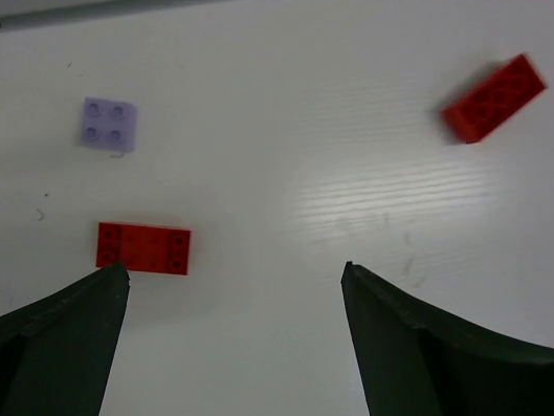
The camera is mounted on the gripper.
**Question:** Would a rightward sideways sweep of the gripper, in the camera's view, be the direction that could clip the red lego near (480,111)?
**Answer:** Yes

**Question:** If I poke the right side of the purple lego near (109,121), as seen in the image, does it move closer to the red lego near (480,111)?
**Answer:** No

